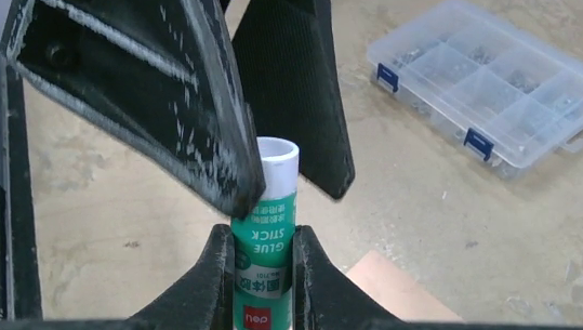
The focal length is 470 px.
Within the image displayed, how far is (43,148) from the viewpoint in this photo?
52.8cm

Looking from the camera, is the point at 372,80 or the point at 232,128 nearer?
the point at 232,128

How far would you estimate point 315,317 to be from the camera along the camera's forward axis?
0.076m

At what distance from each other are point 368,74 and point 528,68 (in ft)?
0.532

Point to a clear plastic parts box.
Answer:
(491,81)

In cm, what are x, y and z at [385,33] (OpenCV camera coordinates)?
(11.4, -16.1, 58.5)

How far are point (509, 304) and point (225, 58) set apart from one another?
34.4 cm

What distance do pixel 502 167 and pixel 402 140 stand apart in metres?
0.097

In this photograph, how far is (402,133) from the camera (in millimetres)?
486

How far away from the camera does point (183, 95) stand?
4.69 inches

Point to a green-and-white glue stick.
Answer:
(265, 245)

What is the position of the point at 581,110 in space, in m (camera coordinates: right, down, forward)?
(0.260, -0.048, 0.432)

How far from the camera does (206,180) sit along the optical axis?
0.117 meters

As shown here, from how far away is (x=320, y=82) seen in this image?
16.5 centimetres

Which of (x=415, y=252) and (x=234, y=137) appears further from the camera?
(x=415, y=252)

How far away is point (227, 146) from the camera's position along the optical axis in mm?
113

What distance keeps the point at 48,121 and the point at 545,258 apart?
545mm

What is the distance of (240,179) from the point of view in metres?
0.113

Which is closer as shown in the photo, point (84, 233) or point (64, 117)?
point (84, 233)
